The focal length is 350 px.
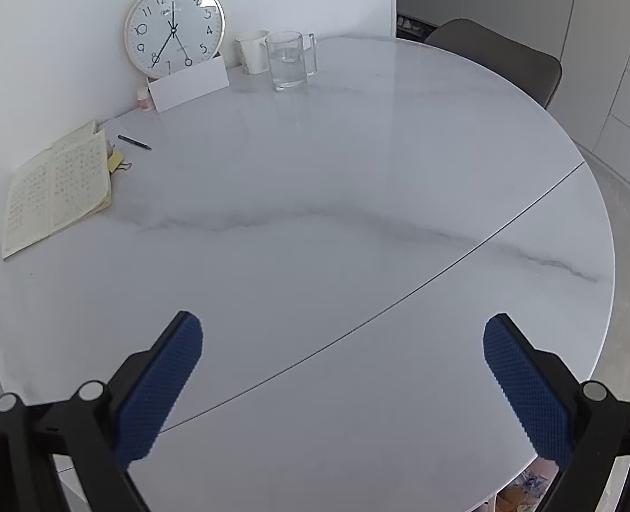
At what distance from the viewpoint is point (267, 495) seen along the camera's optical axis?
0.288 meters

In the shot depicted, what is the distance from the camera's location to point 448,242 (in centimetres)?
44.2

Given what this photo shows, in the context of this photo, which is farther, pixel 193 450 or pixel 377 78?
pixel 377 78

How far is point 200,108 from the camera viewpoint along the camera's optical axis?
724mm

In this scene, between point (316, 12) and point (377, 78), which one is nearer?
point (377, 78)

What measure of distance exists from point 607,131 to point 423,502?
6.862ft

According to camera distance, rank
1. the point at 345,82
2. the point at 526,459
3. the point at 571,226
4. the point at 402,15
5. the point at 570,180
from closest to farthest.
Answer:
the point at 526,459, the point at 571,226, the point at 570,180, the point at 345,82, the point at 402,15

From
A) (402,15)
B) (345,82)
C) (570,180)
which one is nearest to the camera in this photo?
(570,180)

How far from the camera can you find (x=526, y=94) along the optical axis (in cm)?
66.4

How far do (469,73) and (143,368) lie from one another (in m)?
0.912

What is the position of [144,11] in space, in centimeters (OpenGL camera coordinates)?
(-42.3, 56.2, -60.7)

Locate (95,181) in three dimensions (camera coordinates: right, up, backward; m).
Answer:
(-0.429, 0.133, -0.572)

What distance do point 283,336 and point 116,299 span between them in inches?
9.93

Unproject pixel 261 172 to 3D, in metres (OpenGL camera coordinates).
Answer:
(-0.088, 0.136, -0.560)

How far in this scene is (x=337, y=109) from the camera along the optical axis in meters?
0.655

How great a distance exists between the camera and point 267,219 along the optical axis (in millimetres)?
499

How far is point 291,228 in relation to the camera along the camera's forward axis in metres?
0.484

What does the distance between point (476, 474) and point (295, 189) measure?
453mm

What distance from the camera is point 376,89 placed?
696 millimetres

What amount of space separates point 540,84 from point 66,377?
1.083 metres

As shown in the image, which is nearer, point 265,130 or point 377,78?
point 265,130

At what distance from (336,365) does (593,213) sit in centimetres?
47.5

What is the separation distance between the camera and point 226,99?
73.3 cm
